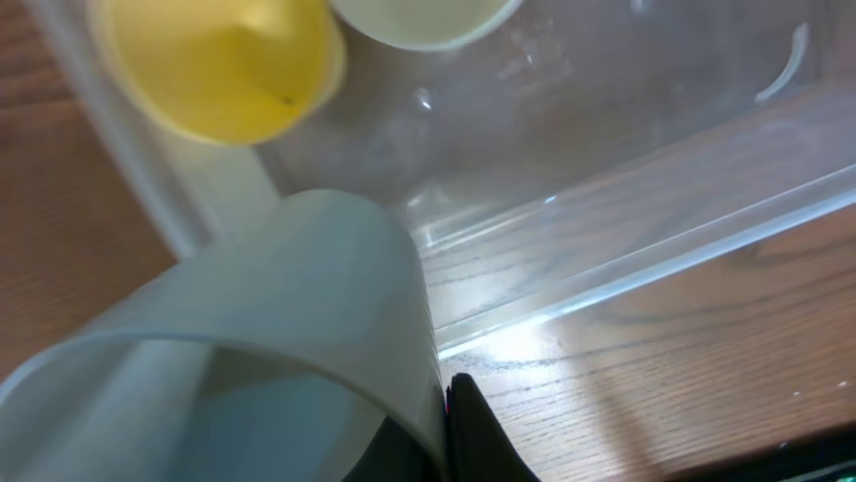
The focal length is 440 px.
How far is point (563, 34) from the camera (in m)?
0.222
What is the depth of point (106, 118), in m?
0.231
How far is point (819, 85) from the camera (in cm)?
23.5
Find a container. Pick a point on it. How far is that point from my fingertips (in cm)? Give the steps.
Where the fingertips would meet: pixel (431, 403), depth ≈ 9.5 cm
Container: pixel (583, 151), depth ≈ 24.2 cm
Forward = object depth − fingertip depth = 24.2 − 9.5 = 14.7 cm
Right of the fingertips ≈ 8.3 cm
Down from the fingertips ≈ -8.8 cm
Straight-line distance = √(forward² + right² + down²) = √(14.7² + 8.3² + (-8.8)²) = 19.0 cm
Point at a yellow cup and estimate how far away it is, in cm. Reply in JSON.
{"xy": [228, 66], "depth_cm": 20.0}
